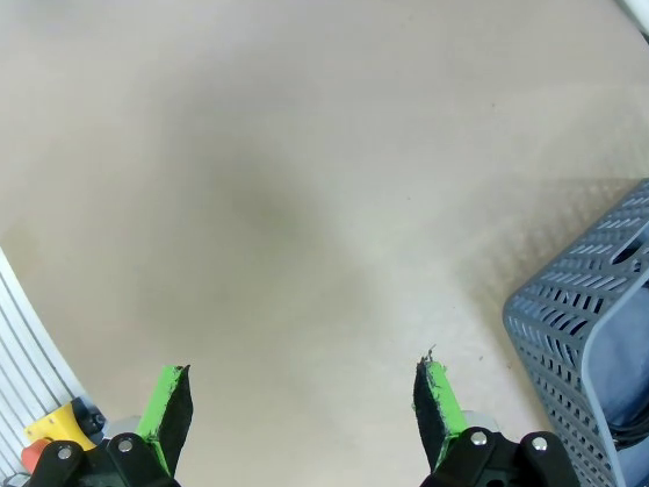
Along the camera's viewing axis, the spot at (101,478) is 8 centimetres out.
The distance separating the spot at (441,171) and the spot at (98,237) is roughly 26 centimetres.
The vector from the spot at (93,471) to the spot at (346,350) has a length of 23 centimetres.
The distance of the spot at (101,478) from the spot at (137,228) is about 24 centimetres.
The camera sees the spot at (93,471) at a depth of 8 centimetres.
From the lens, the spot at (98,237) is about 29 centimetres away.
